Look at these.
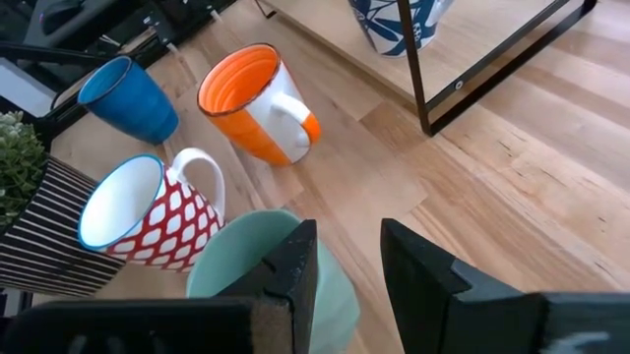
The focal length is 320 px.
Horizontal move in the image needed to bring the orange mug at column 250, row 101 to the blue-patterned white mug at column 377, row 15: right.
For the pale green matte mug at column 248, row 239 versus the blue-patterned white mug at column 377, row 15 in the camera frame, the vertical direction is down.
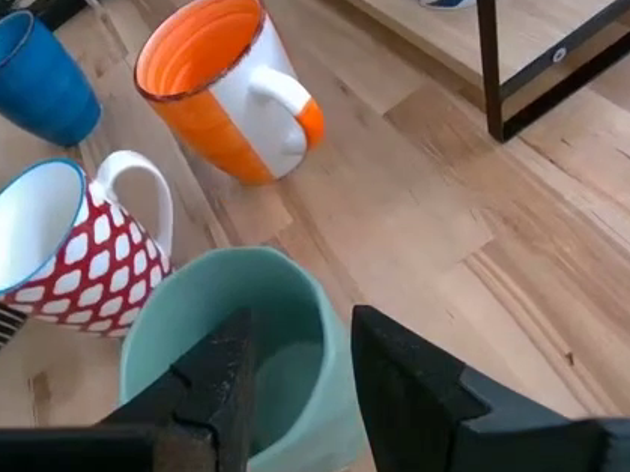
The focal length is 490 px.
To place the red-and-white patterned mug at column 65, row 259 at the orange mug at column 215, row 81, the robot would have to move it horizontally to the right in the image.
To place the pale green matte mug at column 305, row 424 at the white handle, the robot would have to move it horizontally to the left in the image.
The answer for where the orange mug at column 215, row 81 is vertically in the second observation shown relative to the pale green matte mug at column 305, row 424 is up.
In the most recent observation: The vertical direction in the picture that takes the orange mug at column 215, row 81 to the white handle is down.
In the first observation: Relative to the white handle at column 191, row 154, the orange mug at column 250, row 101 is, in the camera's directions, 5 cm to the right, 4 cm up and 1 cm back.
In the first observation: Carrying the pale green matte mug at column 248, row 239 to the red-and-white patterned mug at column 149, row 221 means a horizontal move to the left in the frame.
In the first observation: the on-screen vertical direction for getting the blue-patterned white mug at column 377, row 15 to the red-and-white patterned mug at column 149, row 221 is down
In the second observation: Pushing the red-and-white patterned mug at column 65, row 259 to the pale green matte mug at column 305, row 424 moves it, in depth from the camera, closer
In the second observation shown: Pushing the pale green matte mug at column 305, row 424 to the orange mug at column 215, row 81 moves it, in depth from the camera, farther
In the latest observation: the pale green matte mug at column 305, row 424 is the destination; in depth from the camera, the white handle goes closer
